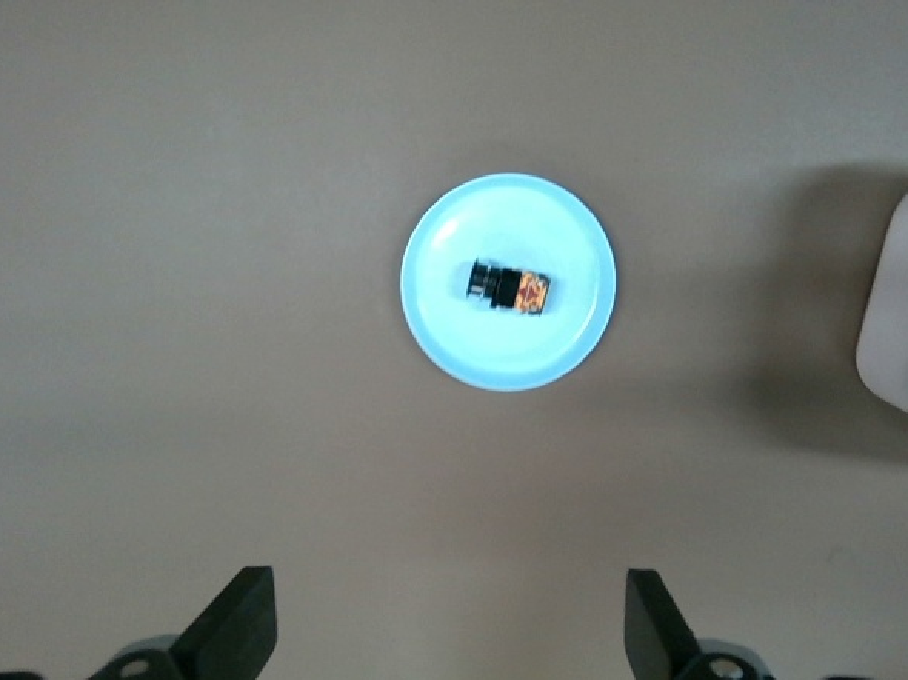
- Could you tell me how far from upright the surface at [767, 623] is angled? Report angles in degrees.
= 90
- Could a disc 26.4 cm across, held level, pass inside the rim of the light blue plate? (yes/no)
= No
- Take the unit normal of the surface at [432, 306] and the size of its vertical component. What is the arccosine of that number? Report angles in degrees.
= 7
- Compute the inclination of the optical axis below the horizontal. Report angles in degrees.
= 79
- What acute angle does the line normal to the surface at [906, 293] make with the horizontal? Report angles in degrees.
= 10
